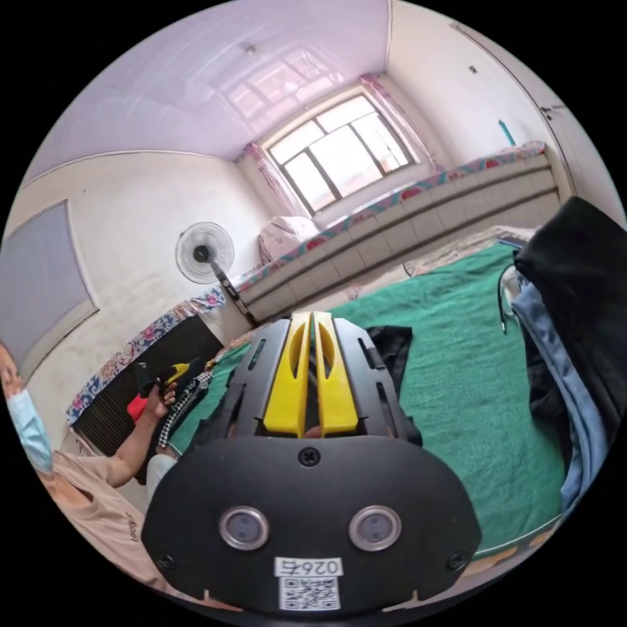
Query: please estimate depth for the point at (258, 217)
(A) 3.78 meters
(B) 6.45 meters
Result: (A) 3.78 meters
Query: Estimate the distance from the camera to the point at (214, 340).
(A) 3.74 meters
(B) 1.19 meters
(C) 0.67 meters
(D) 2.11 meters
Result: (D) 2.11 meters
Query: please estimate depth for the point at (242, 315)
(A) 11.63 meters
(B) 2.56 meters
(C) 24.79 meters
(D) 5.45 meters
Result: (B) 2.56 meters
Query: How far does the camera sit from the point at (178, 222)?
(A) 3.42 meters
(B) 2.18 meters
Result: (B) 2.18 meters
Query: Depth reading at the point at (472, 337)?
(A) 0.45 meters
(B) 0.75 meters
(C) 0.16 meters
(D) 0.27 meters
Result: (A) 0.45 meters
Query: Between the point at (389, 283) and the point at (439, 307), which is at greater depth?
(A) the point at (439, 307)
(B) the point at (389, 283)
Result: (B) the point at (389, 283)
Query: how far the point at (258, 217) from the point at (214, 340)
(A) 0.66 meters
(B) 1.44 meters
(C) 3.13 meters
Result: (C) 3.13 meters
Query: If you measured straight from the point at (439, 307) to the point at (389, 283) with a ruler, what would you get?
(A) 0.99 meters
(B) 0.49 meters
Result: (B) 0.49 meters
